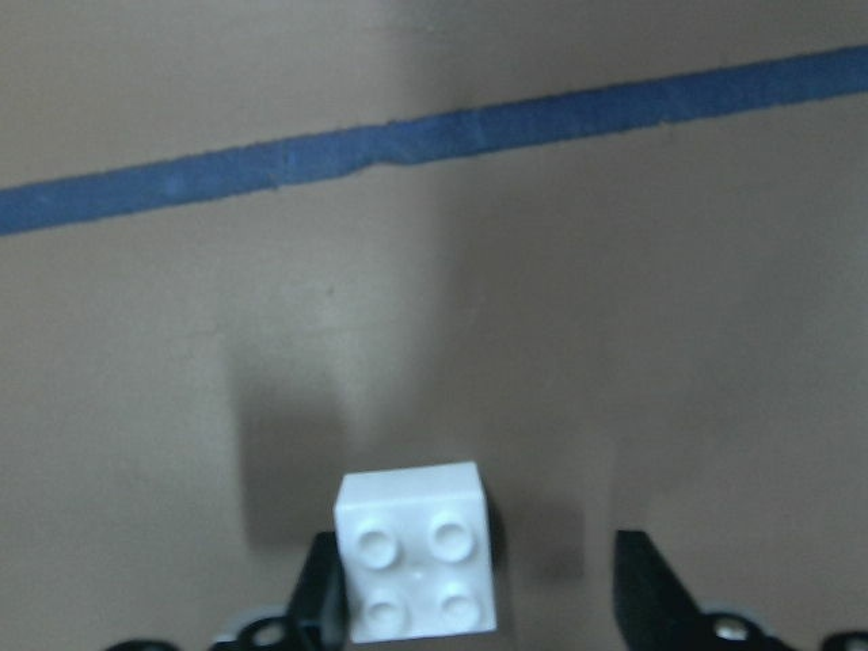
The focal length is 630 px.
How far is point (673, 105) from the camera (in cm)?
15.1
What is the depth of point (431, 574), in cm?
14.4
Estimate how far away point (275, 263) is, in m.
0.15
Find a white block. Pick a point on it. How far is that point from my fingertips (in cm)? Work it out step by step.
Where the fingertips would meet: pixel (486, 553), depth: about 16.0 cm
White block: pixel (411, 525), depth: about 14.2 cm
Ahead = object depth - fingertip depth = 14.2 - 16.0 = -1.8 cm
Right of the fingertips: about -1.8 cm
Down from the fingertips: about -1.3 cm
Straight-line distance = sqrt(ahead^2 + right^2 + down^2) = sqrt((-1.8)^2 + (-1.8)^2 + (-1.3)^2) = 2.9 cm
